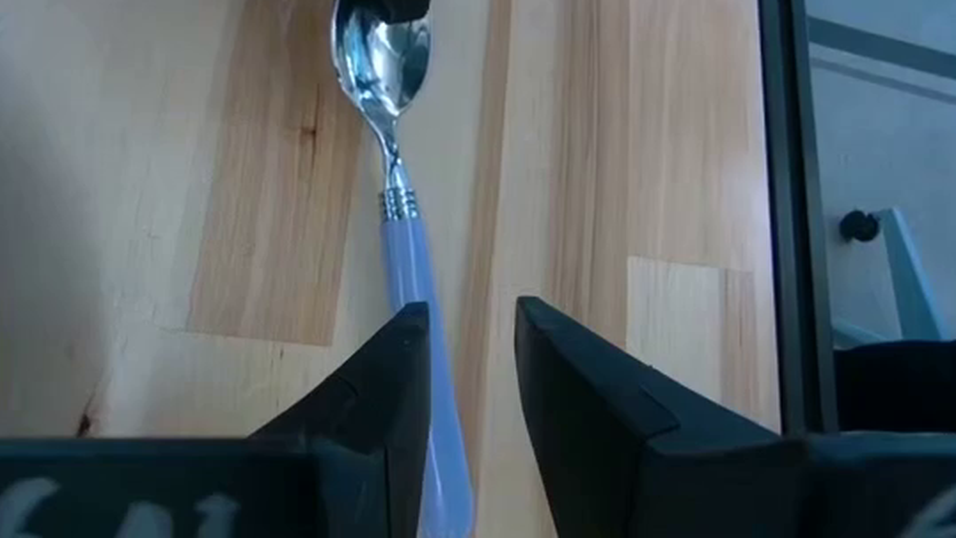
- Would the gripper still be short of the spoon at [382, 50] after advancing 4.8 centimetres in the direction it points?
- Yes.
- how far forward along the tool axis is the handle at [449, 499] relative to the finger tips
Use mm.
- 17 millimetres.
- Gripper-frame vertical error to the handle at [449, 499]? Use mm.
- 60 millimetres down.
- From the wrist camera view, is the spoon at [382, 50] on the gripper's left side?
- Yes.
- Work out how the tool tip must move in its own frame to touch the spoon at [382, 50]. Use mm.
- 20 millimetres left / 46 millimetres up / 76 millimetres forward.
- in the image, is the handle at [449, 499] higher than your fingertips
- No.
